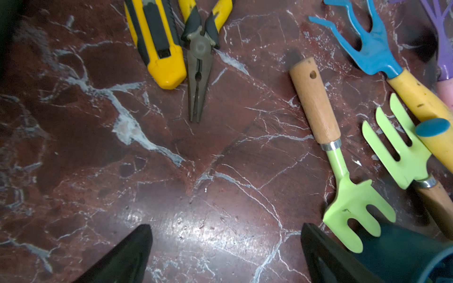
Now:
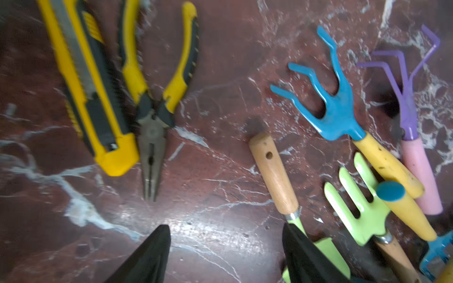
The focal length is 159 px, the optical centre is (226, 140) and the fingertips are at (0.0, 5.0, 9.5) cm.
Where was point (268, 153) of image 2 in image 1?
[312, 73]
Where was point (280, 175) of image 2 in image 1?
[322, 98]
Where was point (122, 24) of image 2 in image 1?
out of view
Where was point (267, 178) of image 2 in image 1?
[310, 100]
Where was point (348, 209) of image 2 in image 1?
[387, 151]
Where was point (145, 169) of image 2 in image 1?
[192, 85]
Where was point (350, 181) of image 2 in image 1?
[387, 122]
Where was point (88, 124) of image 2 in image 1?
[145, 28]
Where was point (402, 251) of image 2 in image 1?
[447, 197]
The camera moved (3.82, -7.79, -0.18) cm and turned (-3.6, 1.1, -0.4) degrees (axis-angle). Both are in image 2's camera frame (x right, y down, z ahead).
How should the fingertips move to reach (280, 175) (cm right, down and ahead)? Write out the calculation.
In image 1: (322, 98)
Lens distortion: small
Corrected for the turn = (322, 98) rotated by (3.6, -1.1, 0.4) degrees = (320, 88)
Disparity in y = 88 − 175 = -87 px
Pixels from centre = 88 − 140 = -52 px
Depth = (focal length × move down − pixels from centre × move ahead) / disparity = (159 × (-7.79) − (-52) × (-0.18)) / (-87) = (-1238.61 − 9.36) / (-87) = -1247.97 / (-87) = 14.3 cm
Right of the camera ≈ 4.9 cm
Down from the camera ≈ 3.0 cm
Offset = (right, down, depth) − fingertips = (4.9, 3.0, 14.3) − (0.0, 5.0, 9.5) = (4.9, -2.0, 4.8) cm
Is that point where the fingertips would close? no
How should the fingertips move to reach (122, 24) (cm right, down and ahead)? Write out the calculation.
In image 1: out of view, so can't triangulate
Depth by eye ≈ 11.9 cm
Right of the camera ≈ -7.8 cm
Down from the camera ≈ -8.2 cm
Offset = (right, down, depth) − fingertips = (-7.8, -8.2, 11.9) − (0.0, 5.0, 9.5) = (-7.8, -13.2, 2.4) cm
Is that point where the fingertips would close? no
